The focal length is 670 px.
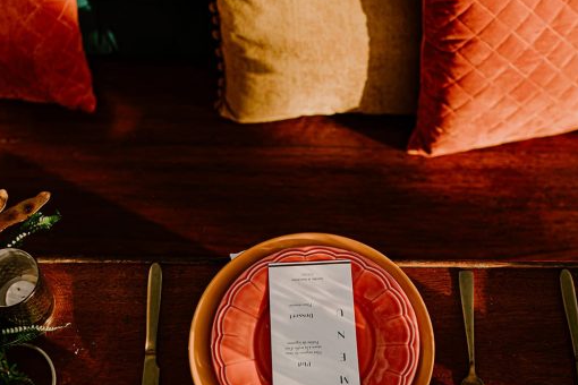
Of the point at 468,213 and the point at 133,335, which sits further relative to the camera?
the point at 468,213

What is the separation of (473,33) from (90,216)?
82 cm

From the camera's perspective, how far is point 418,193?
138 cm

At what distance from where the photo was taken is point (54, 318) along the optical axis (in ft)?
3.25

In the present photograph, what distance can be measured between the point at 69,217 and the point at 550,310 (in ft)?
3.04

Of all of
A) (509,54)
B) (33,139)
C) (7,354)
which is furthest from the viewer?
(33,139)

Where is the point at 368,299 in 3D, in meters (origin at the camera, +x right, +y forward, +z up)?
(0.12, 0.97, -0.16)

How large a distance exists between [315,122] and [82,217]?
531 millimetres

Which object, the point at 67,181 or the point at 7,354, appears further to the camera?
the point at 67,181

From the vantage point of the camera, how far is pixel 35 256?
105 cm

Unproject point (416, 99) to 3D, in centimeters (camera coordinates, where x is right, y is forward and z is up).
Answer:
(27, 140, 19)

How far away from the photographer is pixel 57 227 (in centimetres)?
135

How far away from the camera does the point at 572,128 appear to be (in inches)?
53.3

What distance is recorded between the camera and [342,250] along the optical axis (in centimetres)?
101

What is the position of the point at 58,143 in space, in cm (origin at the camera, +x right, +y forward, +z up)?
(-49, 145, 10)

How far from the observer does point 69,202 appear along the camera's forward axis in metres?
1.38

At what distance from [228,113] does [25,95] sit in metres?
0.43

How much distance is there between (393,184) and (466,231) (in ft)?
0.59

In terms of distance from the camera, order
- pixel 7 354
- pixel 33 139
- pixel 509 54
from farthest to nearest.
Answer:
pixel 33 139
pixel 509 54
pixel 7 354

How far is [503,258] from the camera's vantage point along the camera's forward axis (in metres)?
1.29

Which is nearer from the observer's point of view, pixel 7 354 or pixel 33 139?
pixel 7 354

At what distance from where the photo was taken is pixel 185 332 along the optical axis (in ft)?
3.22

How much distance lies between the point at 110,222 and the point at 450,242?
0.69m
